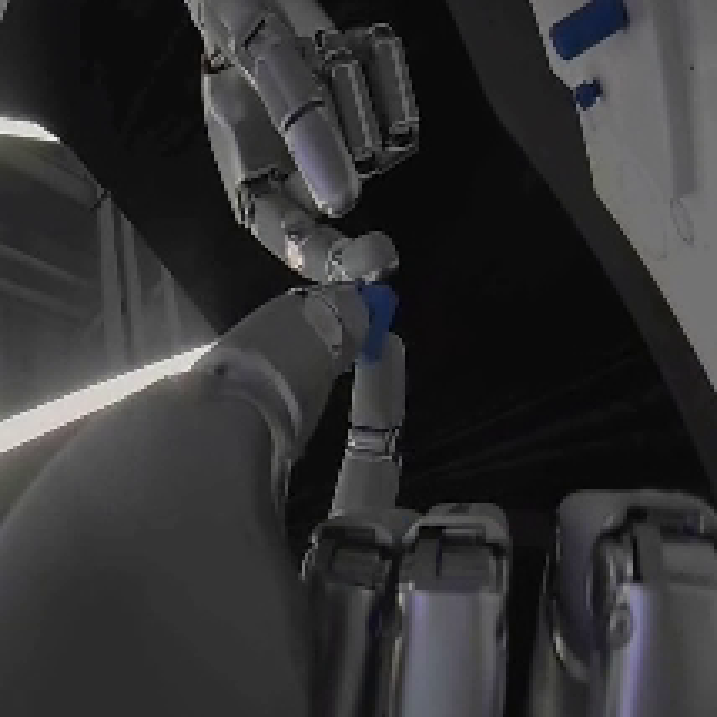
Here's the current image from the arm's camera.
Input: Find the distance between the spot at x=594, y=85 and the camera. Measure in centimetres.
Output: That's 26 cm.
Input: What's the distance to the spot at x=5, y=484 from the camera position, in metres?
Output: It's about 1.98 m away.
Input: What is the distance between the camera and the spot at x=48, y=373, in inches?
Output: I'd estimate 86 in.
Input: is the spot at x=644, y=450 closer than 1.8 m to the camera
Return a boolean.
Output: True
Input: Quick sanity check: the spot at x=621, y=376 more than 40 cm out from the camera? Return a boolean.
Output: True
